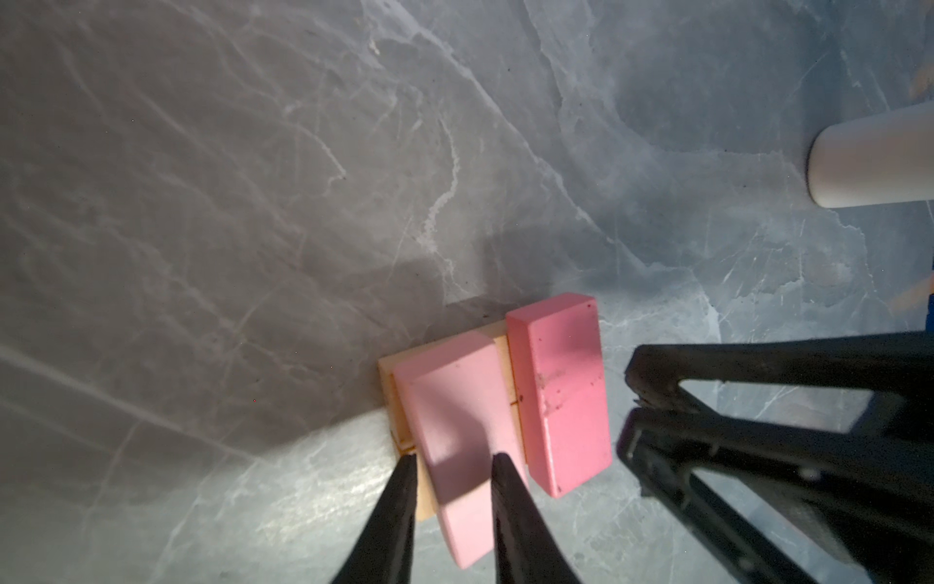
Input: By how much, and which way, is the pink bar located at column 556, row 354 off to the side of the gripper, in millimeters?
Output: Maybe 33 millimeters to the right.
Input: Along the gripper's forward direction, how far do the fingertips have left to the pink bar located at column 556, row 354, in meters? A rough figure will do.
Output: It's 0.02 meters.
